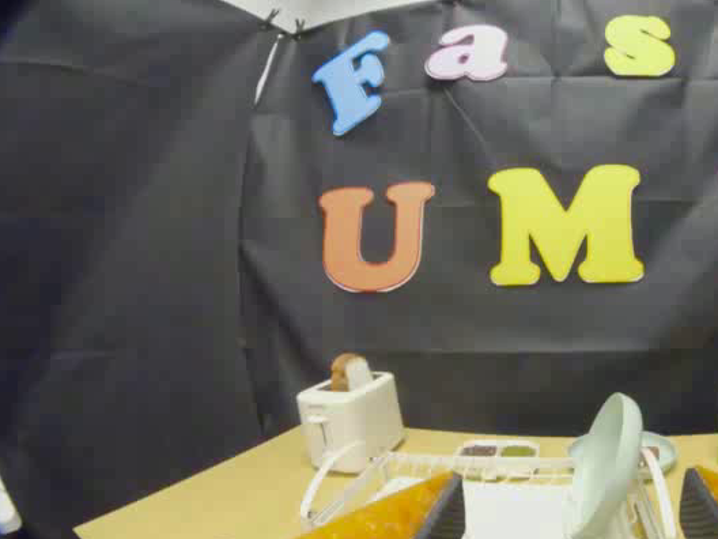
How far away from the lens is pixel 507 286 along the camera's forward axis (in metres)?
0.92

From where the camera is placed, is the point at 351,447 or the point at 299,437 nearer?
the point at 351,447

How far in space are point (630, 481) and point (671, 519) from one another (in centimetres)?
6.3

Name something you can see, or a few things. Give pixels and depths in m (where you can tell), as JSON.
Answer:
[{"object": "white toaster", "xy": [350, 419], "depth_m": 0.697}, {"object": "small divided tray", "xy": [495, 451]}, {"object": "dish rack", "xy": [521, 520], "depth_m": 0.449}, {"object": "plate", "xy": [601, 467]}]

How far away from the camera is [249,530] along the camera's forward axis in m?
0.51

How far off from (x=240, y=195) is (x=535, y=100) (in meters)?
0.88

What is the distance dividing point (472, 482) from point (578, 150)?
821 millimetres

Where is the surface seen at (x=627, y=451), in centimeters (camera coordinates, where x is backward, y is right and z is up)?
(-33.2, 24.4, -20.7)

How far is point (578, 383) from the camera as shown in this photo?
83.0 cm

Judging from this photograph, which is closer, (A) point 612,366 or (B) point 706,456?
(B) point 706,456

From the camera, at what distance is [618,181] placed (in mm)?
828

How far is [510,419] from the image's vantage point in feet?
2.94

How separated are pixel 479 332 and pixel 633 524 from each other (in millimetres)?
608

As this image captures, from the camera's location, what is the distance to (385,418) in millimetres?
785

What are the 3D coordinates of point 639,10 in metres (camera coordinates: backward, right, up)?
(-0.826, 0.627, 0.861)

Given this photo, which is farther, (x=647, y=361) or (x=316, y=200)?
(x=316, y=200)

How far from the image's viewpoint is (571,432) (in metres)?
0.83

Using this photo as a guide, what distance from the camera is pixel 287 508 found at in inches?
23.03
